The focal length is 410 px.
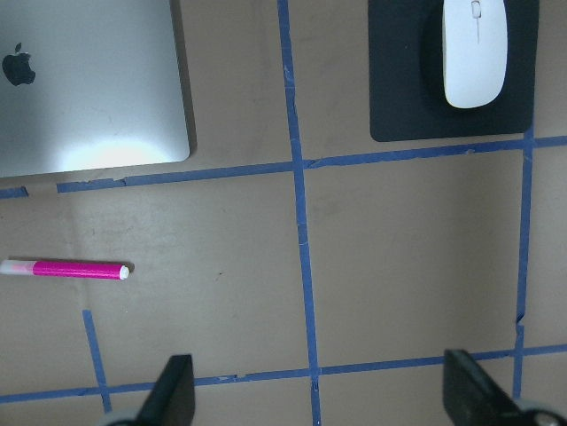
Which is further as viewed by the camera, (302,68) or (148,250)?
(148,250)

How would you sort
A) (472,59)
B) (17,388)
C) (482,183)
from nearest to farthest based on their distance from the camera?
1. (472,59)
2. (482,183)
3. (17,388)

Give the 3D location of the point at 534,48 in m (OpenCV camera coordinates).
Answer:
(0.245, -0.162, 0.403)

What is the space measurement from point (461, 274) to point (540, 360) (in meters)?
0.151

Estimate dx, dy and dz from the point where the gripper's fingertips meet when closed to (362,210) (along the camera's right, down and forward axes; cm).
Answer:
(7.0, -6.0, 27.6)

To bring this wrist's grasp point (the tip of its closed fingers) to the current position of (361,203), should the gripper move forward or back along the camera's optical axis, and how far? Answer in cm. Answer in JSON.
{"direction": "forward", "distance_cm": 27.4}

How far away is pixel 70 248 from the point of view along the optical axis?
0.441m

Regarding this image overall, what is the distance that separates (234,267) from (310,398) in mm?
185

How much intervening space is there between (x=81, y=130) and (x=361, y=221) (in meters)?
0.299

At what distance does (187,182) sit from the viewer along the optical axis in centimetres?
42.6

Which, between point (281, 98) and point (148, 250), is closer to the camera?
point (281, 98)

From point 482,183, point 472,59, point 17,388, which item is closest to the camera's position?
point 472,59

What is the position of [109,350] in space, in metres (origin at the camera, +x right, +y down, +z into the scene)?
(-0.200, 0.156, 0.469)

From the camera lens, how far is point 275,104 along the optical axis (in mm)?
410

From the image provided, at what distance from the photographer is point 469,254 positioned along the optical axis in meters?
0.449

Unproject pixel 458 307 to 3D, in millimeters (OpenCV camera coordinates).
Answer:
(195, 106, 463)

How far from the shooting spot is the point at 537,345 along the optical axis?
1.561 feet

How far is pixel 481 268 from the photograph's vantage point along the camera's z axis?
453 millimetres

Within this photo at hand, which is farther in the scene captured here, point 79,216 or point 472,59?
point 79,216

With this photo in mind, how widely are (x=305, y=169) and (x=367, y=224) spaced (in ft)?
0.292

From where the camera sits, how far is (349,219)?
438 millimetres

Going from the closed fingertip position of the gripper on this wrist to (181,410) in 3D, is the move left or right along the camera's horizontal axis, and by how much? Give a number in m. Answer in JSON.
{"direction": "left", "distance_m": 0.044}

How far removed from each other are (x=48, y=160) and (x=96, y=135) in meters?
0.056

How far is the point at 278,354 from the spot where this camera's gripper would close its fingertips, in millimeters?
330

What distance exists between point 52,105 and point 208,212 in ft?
0.602

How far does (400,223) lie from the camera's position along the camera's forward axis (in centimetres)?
44.0

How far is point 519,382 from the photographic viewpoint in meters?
0.486
